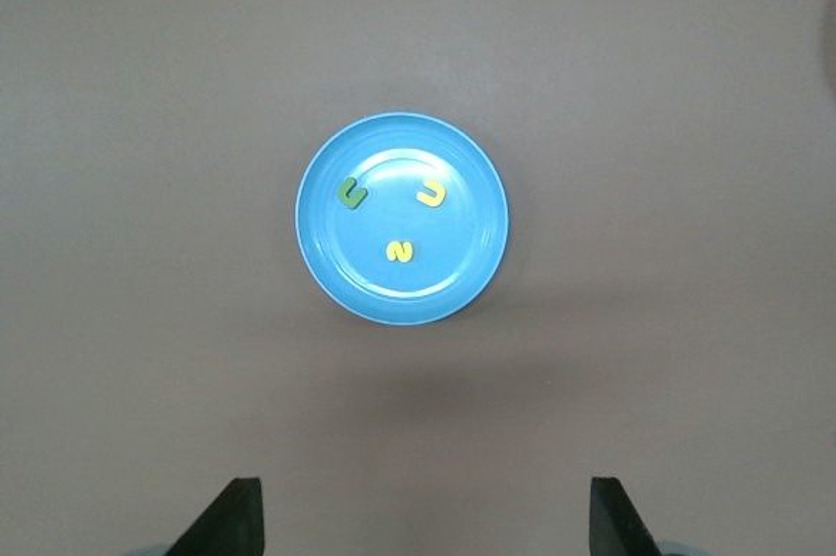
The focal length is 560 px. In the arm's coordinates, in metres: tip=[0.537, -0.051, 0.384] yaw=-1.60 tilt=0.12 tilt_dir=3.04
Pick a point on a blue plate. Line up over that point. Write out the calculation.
Blue plate: at (403, 222)
Where the gripper would land: (455, 264)
Error right in the picture: about -0.049 m
Error up in the picture: about 0.042 m
Picture right, in the arm's axes = (cos(yaw), sin(yaw)) = (cos(-1.60), sin(-1.60)) = (-0.029, -1.000)
Picture up, in the arm's axes = (-sin(yaw), cos(yaw)) = (1.000, -0.029)
Move = error right * picture right + error up * picture up = -0.049 * (-0.029, -1.000) + 0.042 * (1.000, -0.029) = (0.043, 0.048) m
Target = tip + move = (0.537, -0.051) + (0.043, 0.048) = (0.580, -0.003) m
Length of the move = sqrt(0.043^2 + 0.048^2) = 0.064 m
Lined up already (within 0.02 m)? 0.064 >= 0.02, so no
